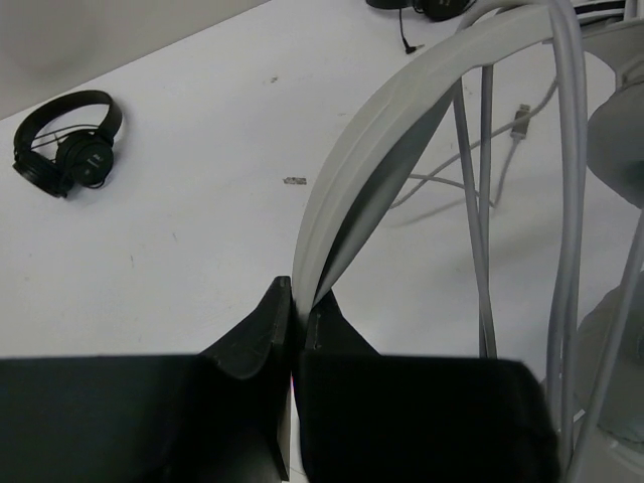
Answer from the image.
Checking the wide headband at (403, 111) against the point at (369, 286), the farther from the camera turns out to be the point at (369, 286).
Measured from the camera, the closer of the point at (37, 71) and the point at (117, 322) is the point at (117, 322).
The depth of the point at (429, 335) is 44.2 cm.
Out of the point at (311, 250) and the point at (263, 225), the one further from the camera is the point at (263, 225).
